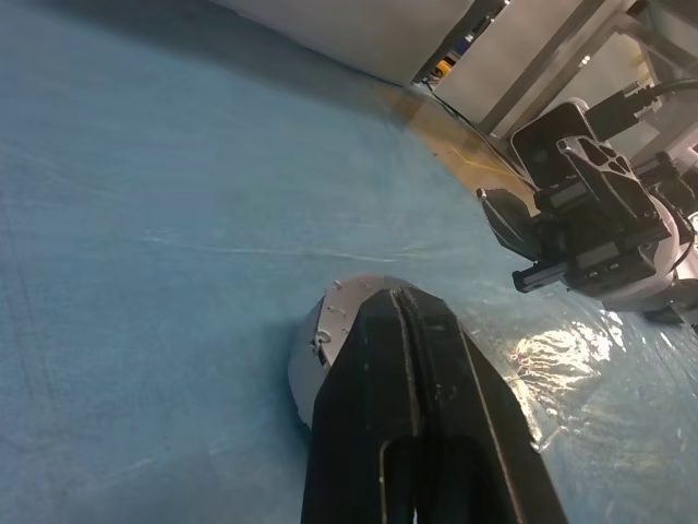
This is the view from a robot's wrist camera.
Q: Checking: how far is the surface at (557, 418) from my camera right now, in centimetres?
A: 31.0
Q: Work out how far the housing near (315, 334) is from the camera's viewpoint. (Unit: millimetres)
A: 175
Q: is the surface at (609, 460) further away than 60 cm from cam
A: No
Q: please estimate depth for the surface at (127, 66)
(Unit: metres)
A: 0.333
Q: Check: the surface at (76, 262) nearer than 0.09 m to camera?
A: No
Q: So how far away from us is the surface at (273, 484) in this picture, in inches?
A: 6.4
